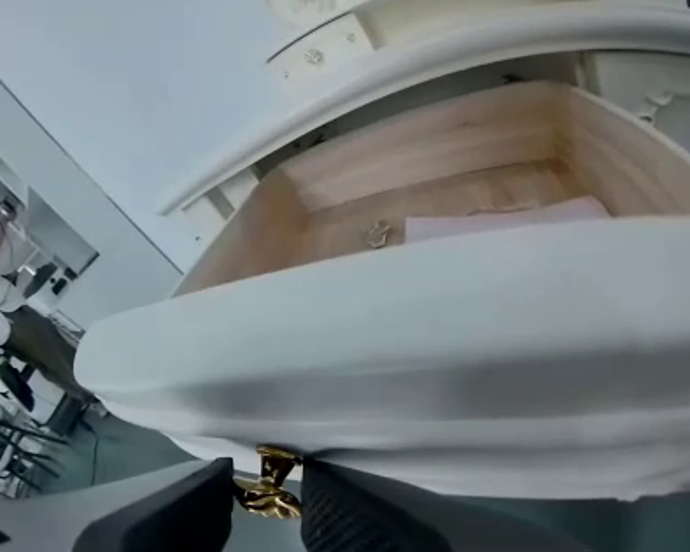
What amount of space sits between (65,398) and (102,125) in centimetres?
215.7

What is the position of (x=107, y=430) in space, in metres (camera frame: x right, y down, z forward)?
(-1.509, 0.976, 1.055)

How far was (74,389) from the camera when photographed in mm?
932

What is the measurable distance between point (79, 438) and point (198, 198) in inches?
91.49

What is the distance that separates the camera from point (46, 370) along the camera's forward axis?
77.8cm

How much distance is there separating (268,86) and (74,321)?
3.928 feet

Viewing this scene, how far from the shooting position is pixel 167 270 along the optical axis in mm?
1240

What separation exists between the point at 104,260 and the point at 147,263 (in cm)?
23.8

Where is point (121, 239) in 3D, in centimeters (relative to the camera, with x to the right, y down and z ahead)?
(-109.2, -24.0, 102.9)

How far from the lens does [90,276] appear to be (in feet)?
2.808

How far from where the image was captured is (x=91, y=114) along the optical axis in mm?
664

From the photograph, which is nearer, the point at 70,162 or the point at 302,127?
the point at 302,127

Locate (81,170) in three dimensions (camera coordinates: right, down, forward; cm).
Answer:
(-121.5, -60.1, 86.5)

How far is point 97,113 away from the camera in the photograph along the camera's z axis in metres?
0.661

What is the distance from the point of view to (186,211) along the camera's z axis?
319mm

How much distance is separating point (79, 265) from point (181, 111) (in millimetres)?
1435

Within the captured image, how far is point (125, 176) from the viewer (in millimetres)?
878

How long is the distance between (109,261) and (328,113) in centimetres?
133.3

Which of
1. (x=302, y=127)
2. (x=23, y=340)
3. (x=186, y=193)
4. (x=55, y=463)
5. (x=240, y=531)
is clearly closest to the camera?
(x=302, y=127)

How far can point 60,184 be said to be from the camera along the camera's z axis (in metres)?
0.769

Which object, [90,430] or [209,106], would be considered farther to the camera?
[90,430]

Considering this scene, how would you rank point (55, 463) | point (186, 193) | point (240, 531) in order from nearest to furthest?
1. point (186, 193)
2. point (240, 531)
3. point (55, 463)

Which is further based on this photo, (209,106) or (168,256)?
(168,256)
